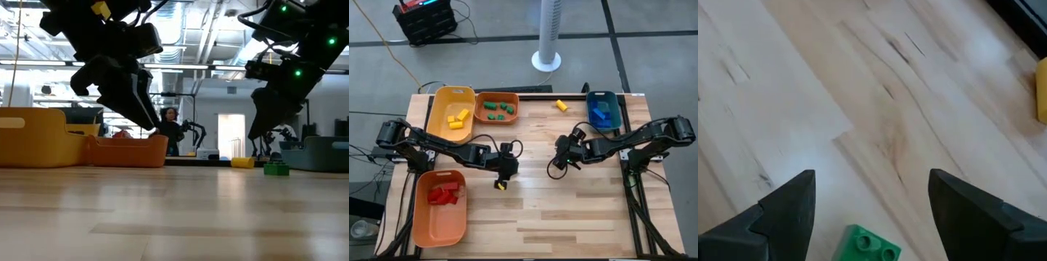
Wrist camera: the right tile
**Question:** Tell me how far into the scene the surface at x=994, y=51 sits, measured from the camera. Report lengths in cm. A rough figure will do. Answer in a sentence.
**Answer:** In this image, the depth of the surface at x=994, y=51 is roughly 28 cm.

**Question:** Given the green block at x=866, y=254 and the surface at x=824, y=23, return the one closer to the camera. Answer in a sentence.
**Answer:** From the camera's viewpoint, the closer of the green block at x=866, y=254 and the surface at x=824, y=23 is the green block at x=866, y=254.

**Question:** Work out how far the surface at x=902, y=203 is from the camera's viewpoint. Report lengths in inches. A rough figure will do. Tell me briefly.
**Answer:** The depth of the surface at x=902, y=203 is 7 in.

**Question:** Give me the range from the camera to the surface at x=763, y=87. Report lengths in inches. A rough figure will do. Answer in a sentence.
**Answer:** In camera coordinates, the surface at x=763, y=87 has a depth of 7 in.

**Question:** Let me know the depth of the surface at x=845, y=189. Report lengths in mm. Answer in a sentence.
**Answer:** The surface at x=845, y=189 lies at roughly 178 mm from the camera.

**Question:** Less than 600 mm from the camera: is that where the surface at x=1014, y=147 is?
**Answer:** yes

